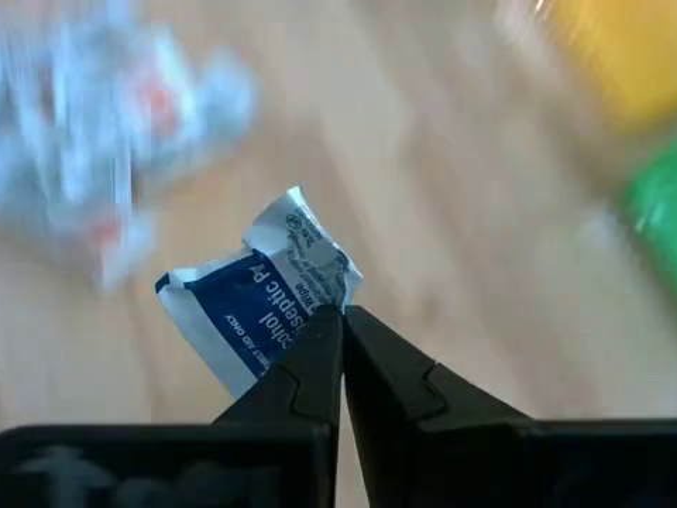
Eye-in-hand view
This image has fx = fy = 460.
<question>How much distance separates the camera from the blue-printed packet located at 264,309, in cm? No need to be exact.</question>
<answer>The camera is 10 cm from the blue-printed packet located at 264,309.</answer>
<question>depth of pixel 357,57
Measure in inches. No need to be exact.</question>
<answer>About 8 in.</answer>
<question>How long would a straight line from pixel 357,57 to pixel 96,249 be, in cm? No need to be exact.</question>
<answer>Straight line: 14 cm.</answer>
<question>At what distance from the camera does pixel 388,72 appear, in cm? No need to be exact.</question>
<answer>It's about 21 cm away.</answer>
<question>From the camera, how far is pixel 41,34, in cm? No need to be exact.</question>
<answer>16 cm or so.</answer>
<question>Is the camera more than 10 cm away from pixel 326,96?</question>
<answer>Yes</answer>
